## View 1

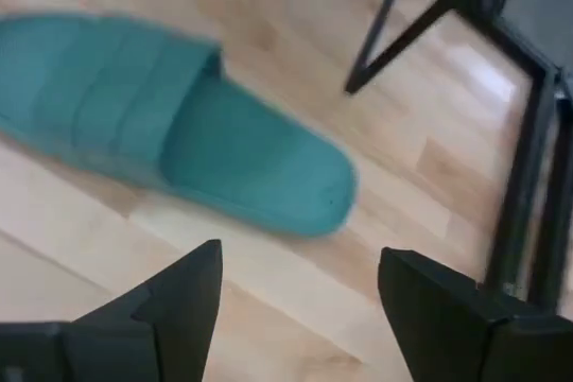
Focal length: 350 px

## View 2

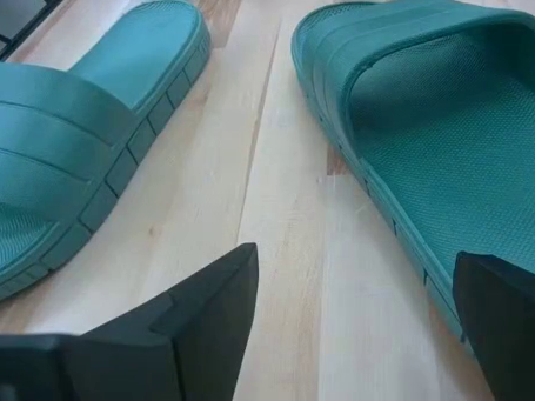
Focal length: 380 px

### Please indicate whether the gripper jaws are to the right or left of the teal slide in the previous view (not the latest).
Right.

